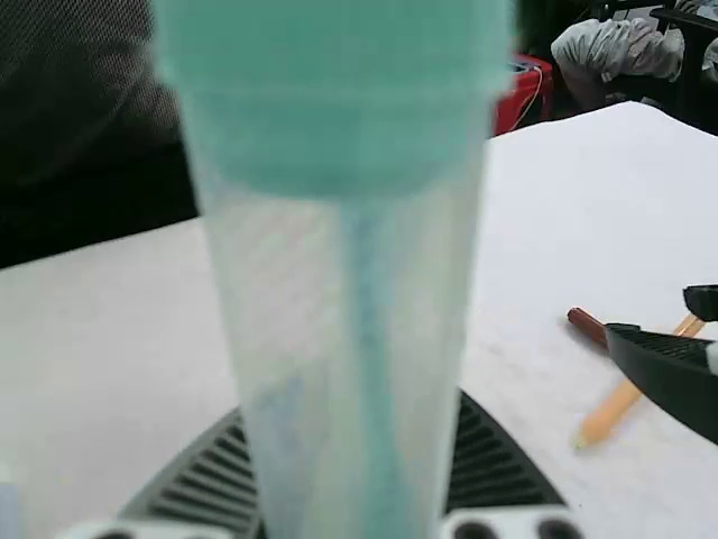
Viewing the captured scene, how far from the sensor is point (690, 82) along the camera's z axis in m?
1.431

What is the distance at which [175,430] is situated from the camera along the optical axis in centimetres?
28.8

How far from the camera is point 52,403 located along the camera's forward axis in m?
0.304

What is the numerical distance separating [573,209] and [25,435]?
17.85 inches

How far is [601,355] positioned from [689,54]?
4.790 feet

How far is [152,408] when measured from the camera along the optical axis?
301 millimetres

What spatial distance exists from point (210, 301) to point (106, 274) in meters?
0.095

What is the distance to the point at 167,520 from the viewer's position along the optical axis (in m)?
0.089

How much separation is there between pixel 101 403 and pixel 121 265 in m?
0.140

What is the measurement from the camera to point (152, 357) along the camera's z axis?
0.332 m

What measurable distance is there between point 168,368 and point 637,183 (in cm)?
46.2

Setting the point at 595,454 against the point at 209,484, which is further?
the point at 595,454

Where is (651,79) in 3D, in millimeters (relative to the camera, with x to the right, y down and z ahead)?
(889, -587, 1553)

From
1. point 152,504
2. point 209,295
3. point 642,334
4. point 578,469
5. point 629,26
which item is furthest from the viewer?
point 629,26

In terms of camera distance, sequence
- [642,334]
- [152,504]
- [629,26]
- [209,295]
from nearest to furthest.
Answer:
[152,504], [642,334], [209,295], [629,26]

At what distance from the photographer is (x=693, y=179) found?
20.07 inches

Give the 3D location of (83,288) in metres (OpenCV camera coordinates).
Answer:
(-0.211, 0.013, 0.387)

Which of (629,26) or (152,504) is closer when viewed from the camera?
(152,504)

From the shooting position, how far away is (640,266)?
401mm

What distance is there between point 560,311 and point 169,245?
0.316 m

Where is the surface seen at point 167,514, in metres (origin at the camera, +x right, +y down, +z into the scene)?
(-0.034, 0.043, 0.091)

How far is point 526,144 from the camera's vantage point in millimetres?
578
